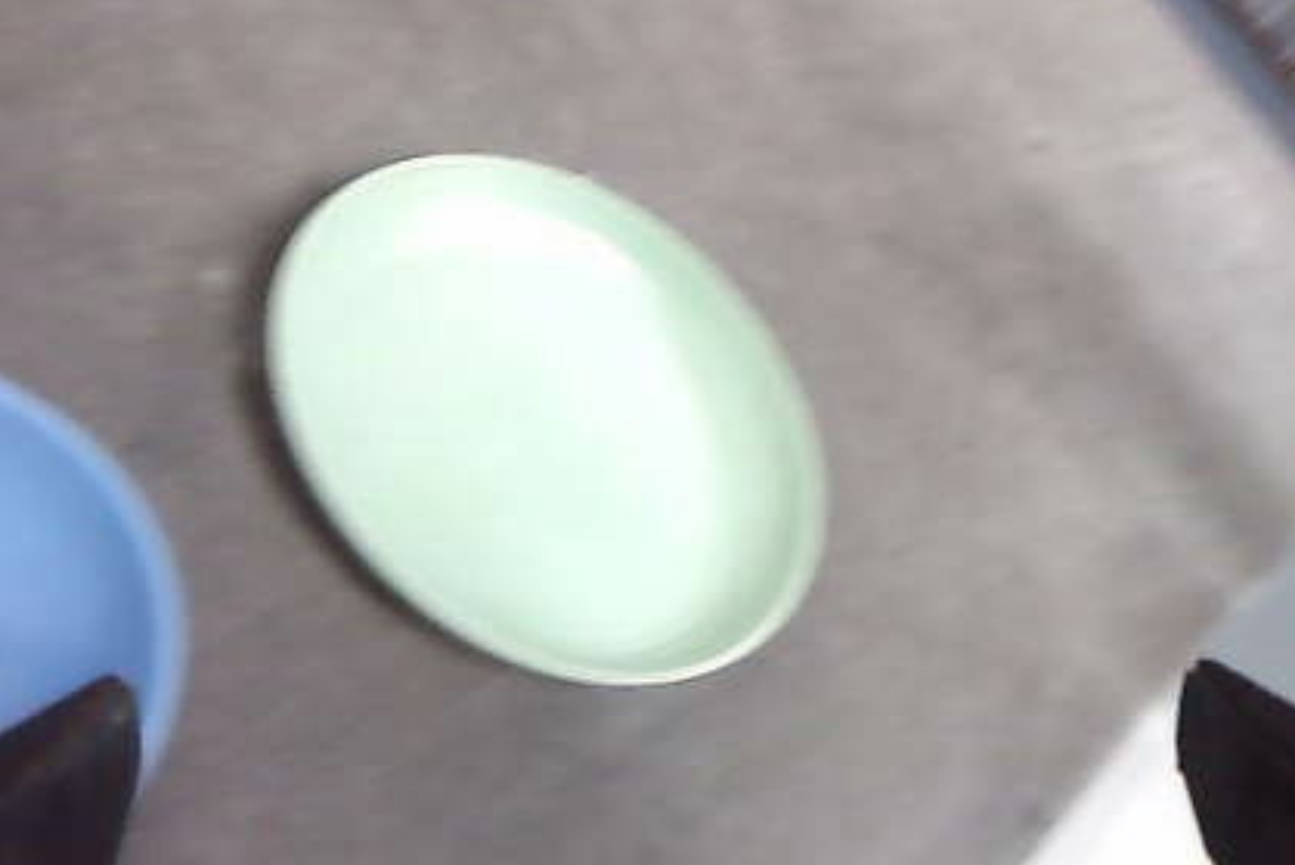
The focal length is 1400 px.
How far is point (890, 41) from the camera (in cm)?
77.1
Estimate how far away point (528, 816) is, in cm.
40.2
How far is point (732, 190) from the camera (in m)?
0.622
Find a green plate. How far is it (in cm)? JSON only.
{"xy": [540, 413], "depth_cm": 48.3}
